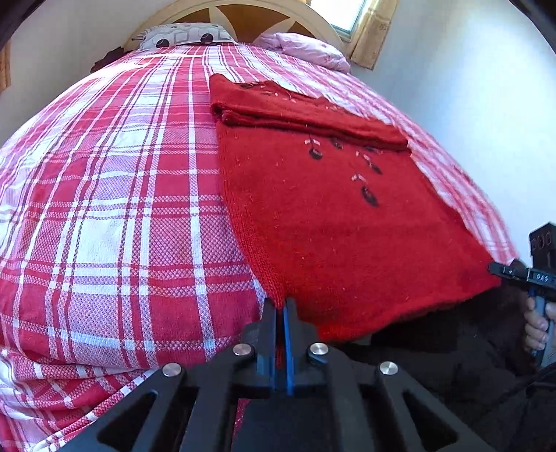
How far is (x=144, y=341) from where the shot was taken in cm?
11.4

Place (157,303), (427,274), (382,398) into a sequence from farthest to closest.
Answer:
1. (427,274)
2. (157,303)
3. (382,398)

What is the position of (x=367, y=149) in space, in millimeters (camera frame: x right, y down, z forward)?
(155, -135, 360)

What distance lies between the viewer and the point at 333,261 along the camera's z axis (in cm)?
18.0

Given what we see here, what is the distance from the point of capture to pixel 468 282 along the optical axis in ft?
0.717

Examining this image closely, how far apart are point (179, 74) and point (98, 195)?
0.472 metres

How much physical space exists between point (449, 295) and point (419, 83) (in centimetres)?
239.5

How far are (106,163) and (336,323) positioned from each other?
0.276 metres

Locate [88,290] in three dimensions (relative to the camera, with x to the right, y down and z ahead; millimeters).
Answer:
(-136, 42, 115)

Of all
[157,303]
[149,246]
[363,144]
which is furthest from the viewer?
[363,144]

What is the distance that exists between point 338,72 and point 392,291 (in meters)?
1.577

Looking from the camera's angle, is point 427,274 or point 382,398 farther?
point 427,274

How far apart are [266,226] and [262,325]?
0.098 metres

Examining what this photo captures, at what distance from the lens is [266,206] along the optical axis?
19.7 centimetres

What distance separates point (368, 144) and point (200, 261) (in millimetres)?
356

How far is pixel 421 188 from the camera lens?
321 mm

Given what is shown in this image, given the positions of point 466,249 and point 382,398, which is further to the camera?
point 466,249

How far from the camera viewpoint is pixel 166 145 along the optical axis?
23.6 centimetres

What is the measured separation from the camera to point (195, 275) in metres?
0.150

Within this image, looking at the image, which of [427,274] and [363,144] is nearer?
[427,274]

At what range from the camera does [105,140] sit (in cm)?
21.8

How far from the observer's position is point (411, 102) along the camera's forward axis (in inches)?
68.85

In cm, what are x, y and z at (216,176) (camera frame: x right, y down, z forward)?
(-6.1, -5.0, 21.7)
